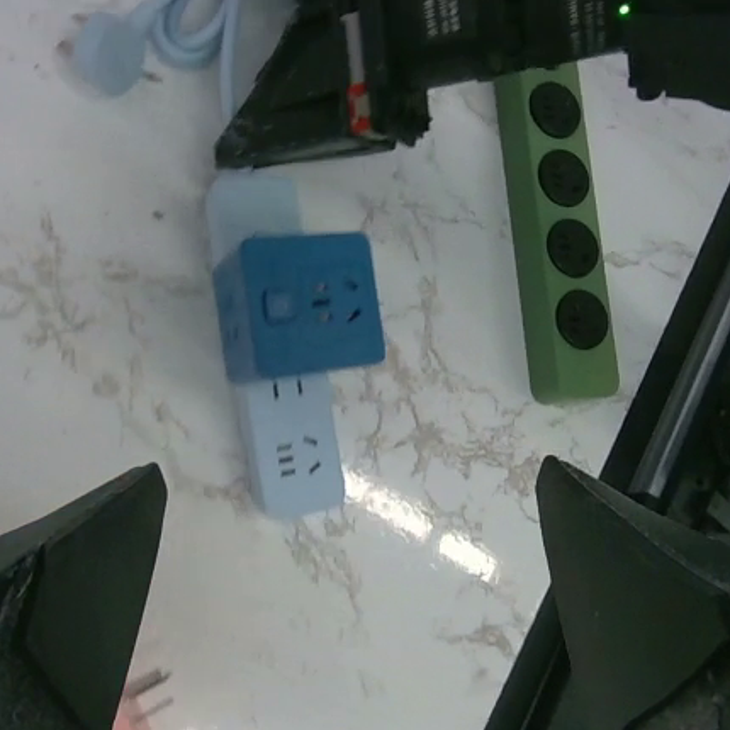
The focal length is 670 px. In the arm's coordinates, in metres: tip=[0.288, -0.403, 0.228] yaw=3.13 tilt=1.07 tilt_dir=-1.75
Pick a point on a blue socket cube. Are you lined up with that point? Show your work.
Blue socket cube: pixel (299, 309)
Spot straight below the gripper: (238, 497)
Offset right in the picture ≈ 0.013 m
Offset up in the picture ≈ 0.075 m
Picture right, in the arm's axes = (cos(yaw), sin(yaw)) = (cos(3.13), sin(3.13)) = (-1.000, 0.012)
Picture up, in the arm's axes = (-sin(yaw), cos(yaw)) = (-0.012, -1.000)
Move = offset right × picture right + offset up × picture up = 0.013 × (-1.000, 0.012) + 0.075 × (-0.012, -1.000) = (-0.014, -0.075) m
Target = tip + move = (0.288, -0.403) + (-0.014, -0.075) = (0.274, -0.478) m
Length of the move = √((-0.014)² + (-0.075)²) = 0.076 m
Lined up (within 0.02 m)? 0.076 ≥ 0.02, so no
